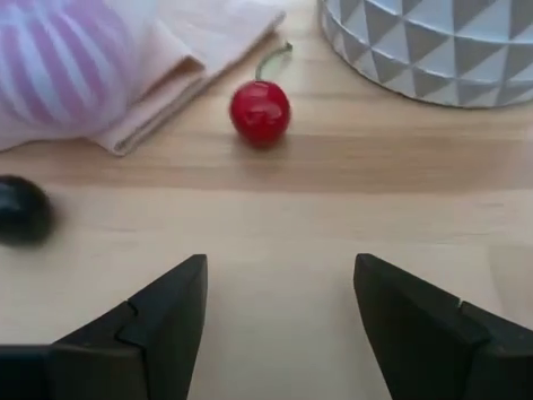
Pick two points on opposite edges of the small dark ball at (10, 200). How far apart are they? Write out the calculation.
True size ≈ 2.3 cm
Edge pixels: (10, 175), (10, 244)
Size in the image = 244 - 175 = 69 px
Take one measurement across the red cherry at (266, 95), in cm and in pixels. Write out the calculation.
True size ≈ 1.9 cm
Edge pixels: (234, 95), (286, 95)
Size in the image = 286 - 234 = 52 px
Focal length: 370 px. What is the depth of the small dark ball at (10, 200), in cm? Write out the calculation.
Distance = focal length * true size / size in the image = 370 * 2.3 / 69 = 12.3 cm
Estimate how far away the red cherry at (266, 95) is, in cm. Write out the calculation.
Distance = focal length * true size / size in the image = 370 * 1.9 / 52 = 13.5 cm
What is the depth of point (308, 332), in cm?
10.7
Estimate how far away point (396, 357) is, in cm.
8.4
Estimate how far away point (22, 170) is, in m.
0.139
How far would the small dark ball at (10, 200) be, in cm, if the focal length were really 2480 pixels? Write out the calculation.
Distance = focal length * true size / size in the image = 2480 * 2.3 / 69 = 82.7 cm
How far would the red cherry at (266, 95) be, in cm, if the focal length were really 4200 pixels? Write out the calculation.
Distance = focal length * true size / size in the image = 4200 * 1.9 / 52 = 153.5 cm
